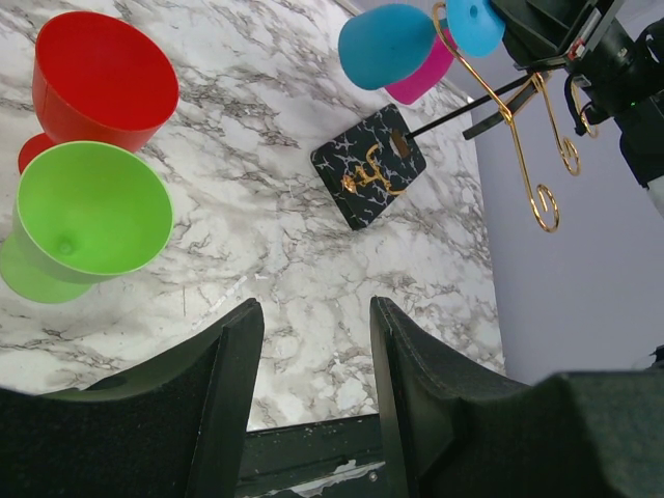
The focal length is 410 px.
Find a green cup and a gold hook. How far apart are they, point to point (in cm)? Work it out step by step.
Green cup: pixel (93, 210), depth ≈ 29.7 cm
Gold hook: pixel (568, 150), depth ≈ 50.8 cm
Offset in the image plane ≈ 48.1 cm
Depth offset = 50.8 - 29.7 = 21.1 cm
Distance = sqrt(offset in the image plane^2 + depth offset^2) = sqrt(48.1^2 + 21.1^2) = 52.5 cm
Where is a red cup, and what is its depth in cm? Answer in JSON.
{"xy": [105, 83], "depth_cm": 29.7}
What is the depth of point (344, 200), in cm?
61.1
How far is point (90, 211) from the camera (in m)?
0.297
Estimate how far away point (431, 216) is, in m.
0.798
